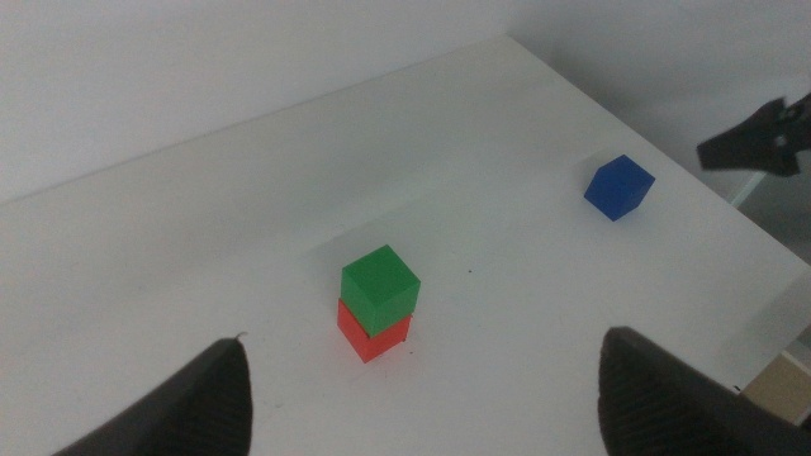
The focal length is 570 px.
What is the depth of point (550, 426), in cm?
53.0
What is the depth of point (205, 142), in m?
0.725
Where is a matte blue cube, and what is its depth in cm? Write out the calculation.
Pixel: (621, 184)
Edge pixels: (600, 209), (637, 164)
Span in the image = √((637 − 600)² + (209 − 164)²) = 58 px
Real span ≈ 6.8 cm
Depth = focal length × real span ÷ span in the image = 570 × 6.8 ÷ 58 = 66.8 cm
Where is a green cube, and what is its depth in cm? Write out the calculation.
Pixel: (378, 280)
Edge pixels: (348, 308), (410, 270)
Span in the image = √((410 − 348)² + (308 − 270)²) = 73 px
Real span ≈ 6.7 cm
Depth = focal length × real span ÷ span in the image = 570 × 6.7 ÷ 73 = 52.3 cm
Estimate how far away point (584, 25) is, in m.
1.013
